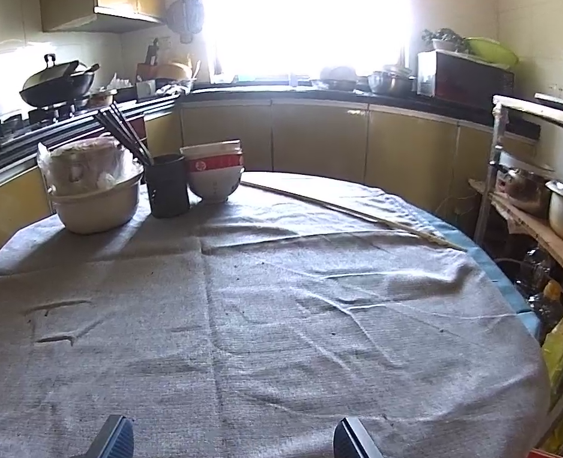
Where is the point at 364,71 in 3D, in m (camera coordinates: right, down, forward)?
(0.492, -0.929, 1.971)

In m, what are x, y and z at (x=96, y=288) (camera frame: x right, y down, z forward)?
(-0.239, 0.069, 0.434)

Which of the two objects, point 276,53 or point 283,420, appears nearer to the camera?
point 283,420

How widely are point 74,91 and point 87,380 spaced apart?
124.3 cm

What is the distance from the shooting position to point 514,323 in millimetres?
369

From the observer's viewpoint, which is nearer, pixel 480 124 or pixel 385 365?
pixel 385 365

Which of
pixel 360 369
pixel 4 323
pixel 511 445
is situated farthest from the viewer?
pixel 4 323

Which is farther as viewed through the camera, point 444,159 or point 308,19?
point 308,19

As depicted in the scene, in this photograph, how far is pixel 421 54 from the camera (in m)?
1.801

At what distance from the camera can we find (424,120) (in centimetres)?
155.7

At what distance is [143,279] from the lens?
0.453 m

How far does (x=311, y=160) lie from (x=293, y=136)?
0.457 ft

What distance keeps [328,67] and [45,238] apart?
4.924ft

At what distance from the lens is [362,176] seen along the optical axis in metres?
1.689

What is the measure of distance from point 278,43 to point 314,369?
7.153 feet

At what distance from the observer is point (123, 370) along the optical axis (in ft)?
0.999

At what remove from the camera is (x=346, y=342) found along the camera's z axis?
352 mm

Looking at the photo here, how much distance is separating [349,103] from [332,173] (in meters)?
0.343

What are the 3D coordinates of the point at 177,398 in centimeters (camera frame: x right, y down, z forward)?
(-8.7, 14.1, 27.8)

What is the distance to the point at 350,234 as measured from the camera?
0.573 meters

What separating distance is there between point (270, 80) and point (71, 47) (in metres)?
1.125

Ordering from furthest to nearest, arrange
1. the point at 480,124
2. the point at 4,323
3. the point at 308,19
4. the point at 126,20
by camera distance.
1. the point at 308,19
2. the point at 126,20
3. the point at 480,124
4. the point at 4,323

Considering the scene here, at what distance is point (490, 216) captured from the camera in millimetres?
1200
